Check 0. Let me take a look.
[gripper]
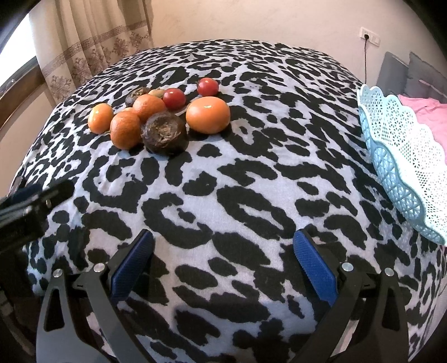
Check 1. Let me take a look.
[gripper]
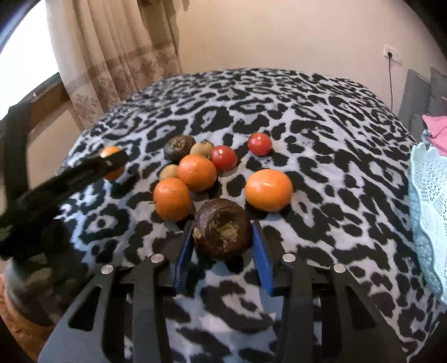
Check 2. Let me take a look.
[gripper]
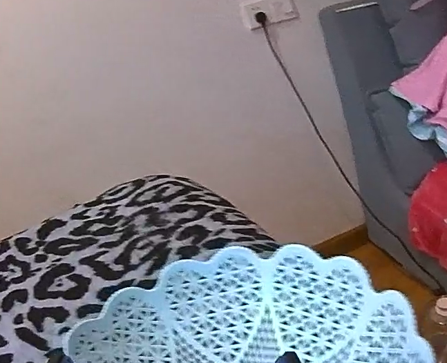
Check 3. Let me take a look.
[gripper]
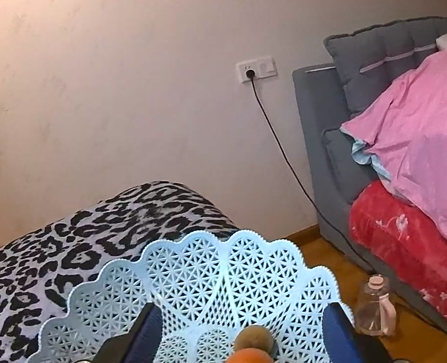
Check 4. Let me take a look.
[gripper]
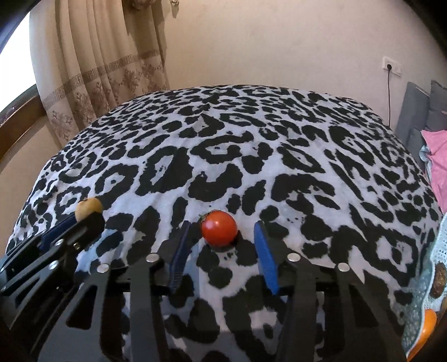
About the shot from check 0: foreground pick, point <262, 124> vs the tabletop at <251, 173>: the tabletop at <251, 173>
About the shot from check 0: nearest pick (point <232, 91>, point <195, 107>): point <195, 107>
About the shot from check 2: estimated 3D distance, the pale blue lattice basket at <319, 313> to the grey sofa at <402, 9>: 118.8 cm
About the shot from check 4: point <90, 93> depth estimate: 47.8 cm
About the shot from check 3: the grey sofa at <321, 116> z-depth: 127.2 cm
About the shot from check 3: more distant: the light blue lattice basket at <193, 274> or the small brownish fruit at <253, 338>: the light blue lattice basket
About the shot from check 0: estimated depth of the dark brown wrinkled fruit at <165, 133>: 14.0 cm
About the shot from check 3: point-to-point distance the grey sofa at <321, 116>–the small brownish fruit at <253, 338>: 123.5 cm
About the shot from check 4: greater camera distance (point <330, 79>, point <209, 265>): point <330, 79>
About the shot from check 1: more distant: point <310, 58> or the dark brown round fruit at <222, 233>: point <310, 58>
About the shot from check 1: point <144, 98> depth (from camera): 38.8 cm
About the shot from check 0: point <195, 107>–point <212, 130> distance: 2.7 cm
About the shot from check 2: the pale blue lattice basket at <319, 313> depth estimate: 24.7 cm
